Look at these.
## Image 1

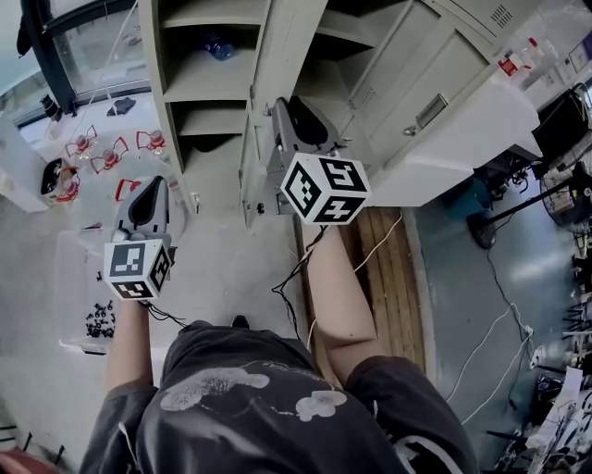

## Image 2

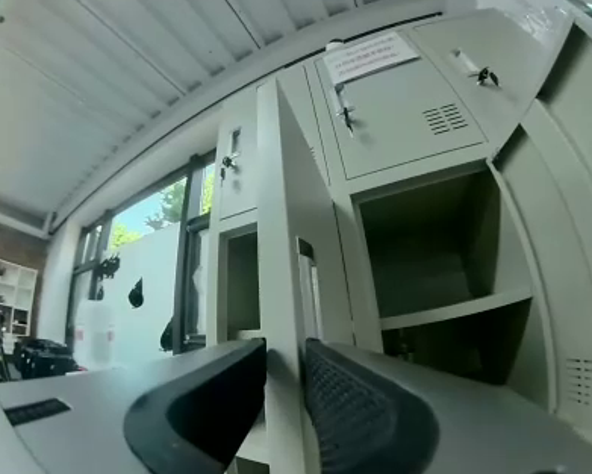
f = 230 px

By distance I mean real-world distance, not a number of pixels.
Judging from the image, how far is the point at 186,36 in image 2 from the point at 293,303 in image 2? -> 188.2 cm
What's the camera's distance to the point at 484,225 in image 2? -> 42.3 cm
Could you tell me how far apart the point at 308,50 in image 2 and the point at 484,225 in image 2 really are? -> 148.7 cm
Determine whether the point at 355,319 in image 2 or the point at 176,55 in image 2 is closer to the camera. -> The point at 355,319 in image 2
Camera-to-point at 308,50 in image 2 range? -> 124.1 cm
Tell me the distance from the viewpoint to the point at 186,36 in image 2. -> 114.6 cm
